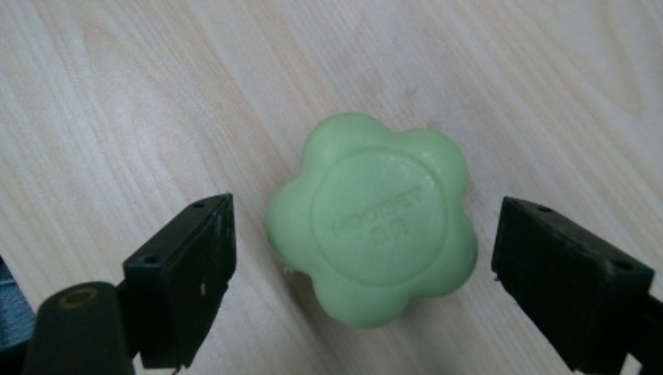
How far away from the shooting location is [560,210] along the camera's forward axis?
0.135 meters

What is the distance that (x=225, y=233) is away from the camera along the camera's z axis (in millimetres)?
87

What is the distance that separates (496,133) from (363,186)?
0.072 metres

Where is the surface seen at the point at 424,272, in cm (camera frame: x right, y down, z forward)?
(2.7, 2.4, 9.6)

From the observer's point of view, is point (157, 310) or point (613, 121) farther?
point (613, 121)

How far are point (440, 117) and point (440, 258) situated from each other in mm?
63

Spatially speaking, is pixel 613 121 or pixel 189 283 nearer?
pixel 189 283

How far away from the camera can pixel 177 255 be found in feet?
0.215

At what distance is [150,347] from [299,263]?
0.043m

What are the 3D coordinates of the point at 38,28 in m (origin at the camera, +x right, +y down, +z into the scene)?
(-0.113, -0.061, 0.130)

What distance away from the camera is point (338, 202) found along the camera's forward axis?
0.097 m

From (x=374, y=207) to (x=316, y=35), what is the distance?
0.079m

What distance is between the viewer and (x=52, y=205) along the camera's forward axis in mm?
127

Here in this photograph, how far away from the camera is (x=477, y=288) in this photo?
131 millimetres

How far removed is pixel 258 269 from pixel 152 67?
0.290ft

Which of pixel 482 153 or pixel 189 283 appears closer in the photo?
pixel 189 283

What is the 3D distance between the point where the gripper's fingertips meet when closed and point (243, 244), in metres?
0.048

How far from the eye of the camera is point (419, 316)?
0.426ft

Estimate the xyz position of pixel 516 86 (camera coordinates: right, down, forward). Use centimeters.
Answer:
(7.5, -4.1, 13.7)

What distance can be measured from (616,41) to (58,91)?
224 millimetres

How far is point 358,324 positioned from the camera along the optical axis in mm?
98

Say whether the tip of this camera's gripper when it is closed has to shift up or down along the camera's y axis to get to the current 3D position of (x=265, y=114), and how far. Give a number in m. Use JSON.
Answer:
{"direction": "up", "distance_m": 0.035}

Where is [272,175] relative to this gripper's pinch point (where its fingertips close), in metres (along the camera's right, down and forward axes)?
(-0.031, -0.011, 0.019)

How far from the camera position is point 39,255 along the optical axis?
0.125 m

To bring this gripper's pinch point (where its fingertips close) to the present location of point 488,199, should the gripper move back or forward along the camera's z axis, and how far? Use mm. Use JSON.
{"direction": "forward", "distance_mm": 21}
